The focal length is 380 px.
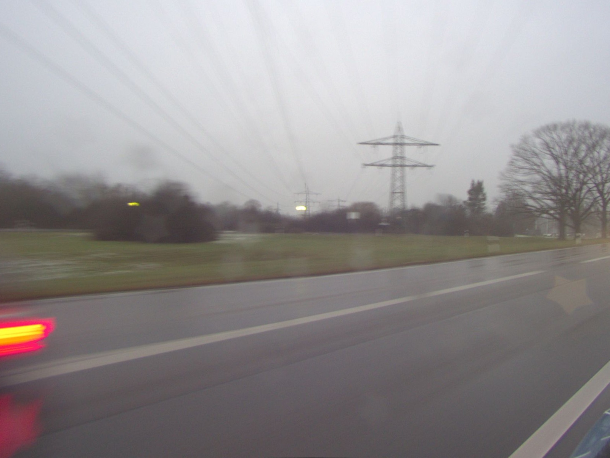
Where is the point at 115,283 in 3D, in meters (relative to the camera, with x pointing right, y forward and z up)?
(-5.18, 10.50, -1.44)

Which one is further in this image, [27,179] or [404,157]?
[404,157]

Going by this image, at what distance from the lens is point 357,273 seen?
12.5m

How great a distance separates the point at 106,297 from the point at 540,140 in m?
53.7

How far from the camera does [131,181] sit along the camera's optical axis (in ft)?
138

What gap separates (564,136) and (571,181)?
6.24 metres

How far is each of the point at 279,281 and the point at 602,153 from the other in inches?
2386

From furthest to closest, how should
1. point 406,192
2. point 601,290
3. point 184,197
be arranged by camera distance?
1. point 406,192
2. point 184,197
3. point 601,290

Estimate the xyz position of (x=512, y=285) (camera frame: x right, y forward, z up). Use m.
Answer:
(5.40, 9.73, -1.42)

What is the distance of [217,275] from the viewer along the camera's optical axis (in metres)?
12.2

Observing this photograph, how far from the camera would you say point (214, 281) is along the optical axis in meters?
10.8

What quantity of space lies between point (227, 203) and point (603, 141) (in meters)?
55.4

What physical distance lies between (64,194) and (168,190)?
2878 cm

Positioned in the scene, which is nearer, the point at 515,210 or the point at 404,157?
the point at 515,210

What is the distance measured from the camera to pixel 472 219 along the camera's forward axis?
75.9 metres

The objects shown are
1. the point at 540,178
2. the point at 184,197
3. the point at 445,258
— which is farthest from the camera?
the point at 540,178

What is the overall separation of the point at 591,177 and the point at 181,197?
1951 inches

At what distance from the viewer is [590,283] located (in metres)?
9.80

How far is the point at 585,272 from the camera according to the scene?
12.5 metres

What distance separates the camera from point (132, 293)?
915 centimetres

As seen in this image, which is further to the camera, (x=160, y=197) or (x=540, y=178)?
(x=540, y=178)

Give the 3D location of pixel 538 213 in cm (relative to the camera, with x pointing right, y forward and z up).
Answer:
(3403, 5431, 221)

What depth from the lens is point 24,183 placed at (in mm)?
51648
